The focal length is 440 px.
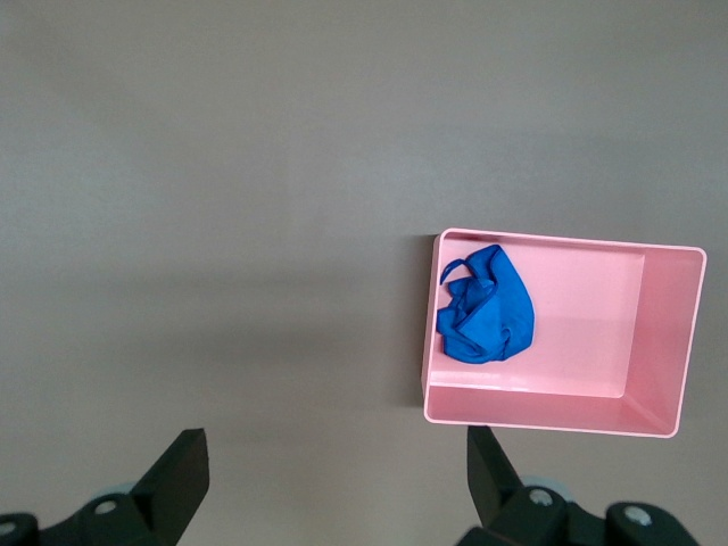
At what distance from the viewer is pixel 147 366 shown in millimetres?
641

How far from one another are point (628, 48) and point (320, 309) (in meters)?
0.55

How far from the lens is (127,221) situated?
24.15 inches

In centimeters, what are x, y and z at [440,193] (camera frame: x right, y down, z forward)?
(10.2, -11.2, 60.9)

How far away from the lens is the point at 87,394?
0.65 m

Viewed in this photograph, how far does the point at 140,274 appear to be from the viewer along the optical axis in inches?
24.52

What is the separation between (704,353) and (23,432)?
3.335 feet

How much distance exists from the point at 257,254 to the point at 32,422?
429 millimetres

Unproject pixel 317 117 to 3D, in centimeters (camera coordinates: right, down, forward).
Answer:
(-6.6, -21.3, 59.5)

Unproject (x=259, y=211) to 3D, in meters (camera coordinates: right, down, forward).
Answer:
(-0.148, -0.089, 0.611)

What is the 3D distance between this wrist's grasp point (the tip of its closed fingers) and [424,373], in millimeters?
449

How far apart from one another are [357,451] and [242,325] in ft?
0.83

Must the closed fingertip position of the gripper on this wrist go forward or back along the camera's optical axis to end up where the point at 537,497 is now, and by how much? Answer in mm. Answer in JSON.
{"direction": "back", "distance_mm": 61}

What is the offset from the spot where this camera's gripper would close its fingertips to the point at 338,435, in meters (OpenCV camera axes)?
(-0.031, 0.179, 0.491)

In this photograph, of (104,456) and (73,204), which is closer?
(73,204)

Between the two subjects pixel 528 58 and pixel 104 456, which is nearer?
pixel 528 58

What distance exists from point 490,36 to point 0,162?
69.1 centimetres

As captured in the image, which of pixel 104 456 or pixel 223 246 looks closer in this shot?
pixel 223 246

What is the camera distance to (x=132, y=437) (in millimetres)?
655

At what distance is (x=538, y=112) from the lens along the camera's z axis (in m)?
0.59

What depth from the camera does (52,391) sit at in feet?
2.12

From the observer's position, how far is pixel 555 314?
0.63 meters

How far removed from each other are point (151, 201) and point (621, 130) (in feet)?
2.15

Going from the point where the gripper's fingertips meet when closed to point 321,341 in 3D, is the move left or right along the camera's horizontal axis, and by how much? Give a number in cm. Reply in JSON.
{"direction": "left", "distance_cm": 5.5}

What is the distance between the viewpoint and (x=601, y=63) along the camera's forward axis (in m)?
0.59
